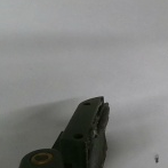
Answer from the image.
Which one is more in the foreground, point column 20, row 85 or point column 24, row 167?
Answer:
Point column 24, row 167.
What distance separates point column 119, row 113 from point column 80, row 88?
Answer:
About 25 mm.
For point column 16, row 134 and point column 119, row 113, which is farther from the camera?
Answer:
Point column 119, row 113.
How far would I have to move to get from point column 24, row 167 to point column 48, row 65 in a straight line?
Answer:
About 74 mm.
